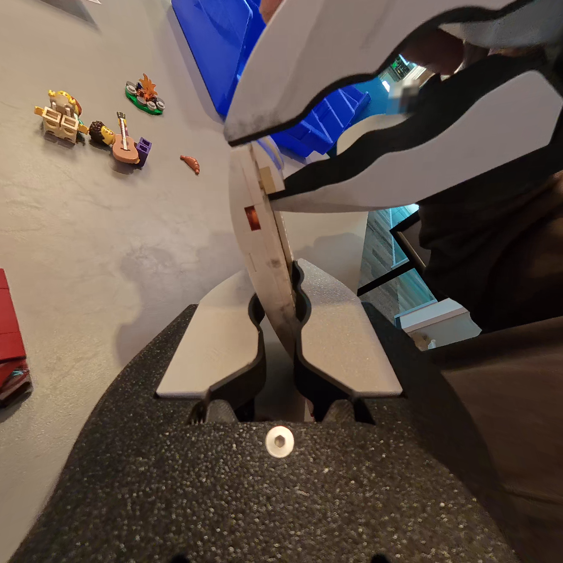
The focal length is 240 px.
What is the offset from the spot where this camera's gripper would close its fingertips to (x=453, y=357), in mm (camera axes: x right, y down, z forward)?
(189, 92, 115)

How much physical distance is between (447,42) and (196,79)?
320 millimetres

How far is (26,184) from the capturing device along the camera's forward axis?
130 mm

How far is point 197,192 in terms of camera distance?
21.3 cm

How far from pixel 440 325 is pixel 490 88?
234.0 cm

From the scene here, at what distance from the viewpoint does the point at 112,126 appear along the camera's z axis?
187mm

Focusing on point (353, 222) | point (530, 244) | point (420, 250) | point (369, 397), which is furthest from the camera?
point (420, 250)

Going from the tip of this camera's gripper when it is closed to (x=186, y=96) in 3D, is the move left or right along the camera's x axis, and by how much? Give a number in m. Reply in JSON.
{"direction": "left", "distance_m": 0.111}

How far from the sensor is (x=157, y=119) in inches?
8.88

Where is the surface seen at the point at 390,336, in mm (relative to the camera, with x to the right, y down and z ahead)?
(37, 18, 80)

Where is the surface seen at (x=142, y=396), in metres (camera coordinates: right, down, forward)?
(-0.036, 0.030, 0.062)

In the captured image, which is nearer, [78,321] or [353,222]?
[78,321]

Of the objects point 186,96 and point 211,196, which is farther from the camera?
point 186,96

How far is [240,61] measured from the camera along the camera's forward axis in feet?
0.841

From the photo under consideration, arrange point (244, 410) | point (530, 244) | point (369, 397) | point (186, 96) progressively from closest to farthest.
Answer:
1. point (369, 397)
2. point (244, 410)
3. point (530, 244)
4. point (186, 96)

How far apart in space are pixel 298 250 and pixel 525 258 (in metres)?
0.225

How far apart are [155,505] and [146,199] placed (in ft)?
0.603

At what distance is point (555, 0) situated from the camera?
2.55 inches

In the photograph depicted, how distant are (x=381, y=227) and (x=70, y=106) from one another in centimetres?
367.9

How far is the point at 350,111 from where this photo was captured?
38.2 centimetres

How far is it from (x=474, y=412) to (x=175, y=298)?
0.267 m

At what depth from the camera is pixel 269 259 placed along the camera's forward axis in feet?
0.278

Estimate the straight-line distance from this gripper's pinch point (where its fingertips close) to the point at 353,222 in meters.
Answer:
0.338

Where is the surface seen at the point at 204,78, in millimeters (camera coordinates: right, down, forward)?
(-105, -275, 321)

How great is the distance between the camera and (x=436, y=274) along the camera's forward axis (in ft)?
1.013

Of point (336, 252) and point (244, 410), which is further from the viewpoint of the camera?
point (336, 252)

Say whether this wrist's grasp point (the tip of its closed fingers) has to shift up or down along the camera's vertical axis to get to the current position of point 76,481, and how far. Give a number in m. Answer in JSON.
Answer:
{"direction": "down", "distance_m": 0.050}
